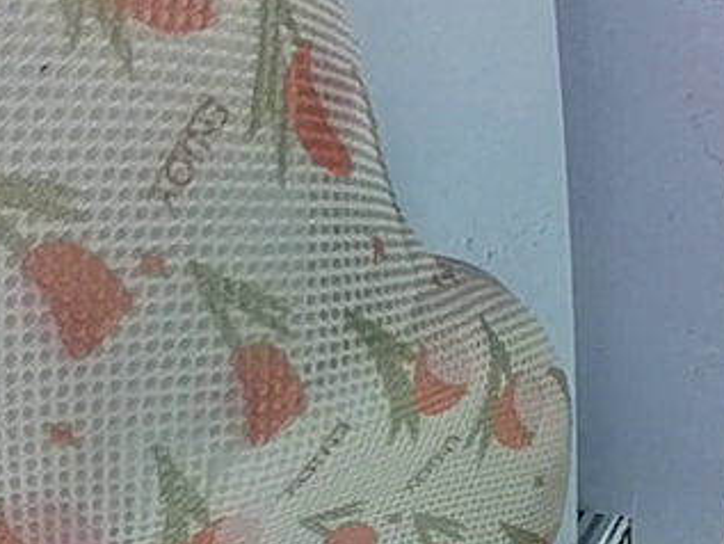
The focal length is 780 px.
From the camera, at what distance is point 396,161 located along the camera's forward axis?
0.344 metres

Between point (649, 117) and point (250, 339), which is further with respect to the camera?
point (649, 117)

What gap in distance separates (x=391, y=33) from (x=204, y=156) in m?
0.212

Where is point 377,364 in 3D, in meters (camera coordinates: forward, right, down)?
(0.185, 0.004, 0.022)

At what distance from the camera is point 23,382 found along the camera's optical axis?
0.130m

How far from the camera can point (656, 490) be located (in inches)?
23.57

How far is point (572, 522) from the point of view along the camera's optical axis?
1.920 ft

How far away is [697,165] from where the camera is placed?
51.5 centimetres

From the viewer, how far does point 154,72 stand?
13.4 cm

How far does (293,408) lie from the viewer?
0.558 ft

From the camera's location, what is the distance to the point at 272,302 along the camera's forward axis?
16.2 centimetres

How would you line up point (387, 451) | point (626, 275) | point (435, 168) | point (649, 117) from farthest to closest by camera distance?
point (626, 275)
point (649, 117)
point (435, 168)
point (387, 451)

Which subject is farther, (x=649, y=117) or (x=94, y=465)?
(x=649, y=117)

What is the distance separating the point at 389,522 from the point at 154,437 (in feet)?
0.299

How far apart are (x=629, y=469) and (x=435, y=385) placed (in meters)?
0.471

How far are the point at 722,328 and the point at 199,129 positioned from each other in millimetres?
494

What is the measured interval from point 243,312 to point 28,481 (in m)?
0.054

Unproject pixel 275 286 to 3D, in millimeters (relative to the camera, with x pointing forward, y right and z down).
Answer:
(162, -18, 3)

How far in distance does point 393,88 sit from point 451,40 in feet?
0.198

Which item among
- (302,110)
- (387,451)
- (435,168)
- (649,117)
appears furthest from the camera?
(649,117)

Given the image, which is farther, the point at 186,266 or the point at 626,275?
the point at 626,275

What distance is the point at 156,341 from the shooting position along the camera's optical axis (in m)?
0.146

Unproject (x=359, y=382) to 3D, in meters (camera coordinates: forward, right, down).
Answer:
(0.182, -0.001, 0.026)
